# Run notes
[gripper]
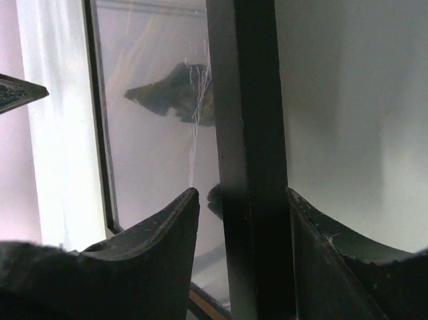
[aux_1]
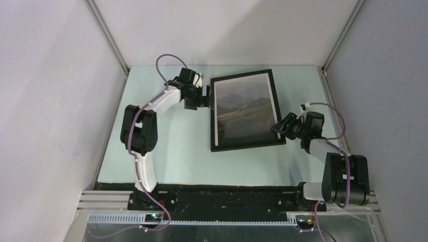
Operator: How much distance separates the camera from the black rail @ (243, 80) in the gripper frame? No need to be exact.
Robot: 12 cm
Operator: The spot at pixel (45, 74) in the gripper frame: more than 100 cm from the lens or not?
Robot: no
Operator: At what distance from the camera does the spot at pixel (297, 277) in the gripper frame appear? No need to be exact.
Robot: 11 cm
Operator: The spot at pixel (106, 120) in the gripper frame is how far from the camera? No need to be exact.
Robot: 38 cm
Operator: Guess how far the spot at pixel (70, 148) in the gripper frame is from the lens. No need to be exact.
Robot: 54 cm
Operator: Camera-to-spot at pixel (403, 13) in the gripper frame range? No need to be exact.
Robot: 13 cm
